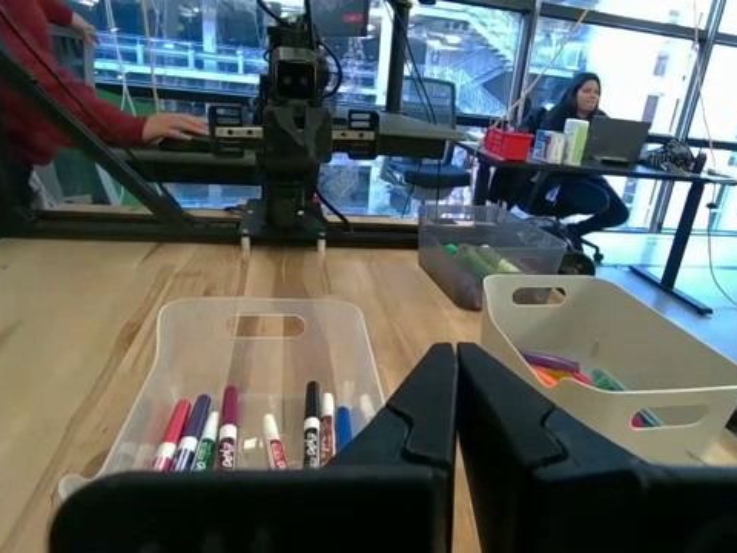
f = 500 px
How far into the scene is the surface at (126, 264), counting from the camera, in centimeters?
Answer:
63.3
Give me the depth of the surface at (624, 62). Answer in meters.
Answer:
3.533
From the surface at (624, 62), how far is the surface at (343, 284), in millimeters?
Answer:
3846
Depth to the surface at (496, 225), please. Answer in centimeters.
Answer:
75.6
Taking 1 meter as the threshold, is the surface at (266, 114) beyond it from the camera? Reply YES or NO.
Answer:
NO
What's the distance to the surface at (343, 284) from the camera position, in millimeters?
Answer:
627
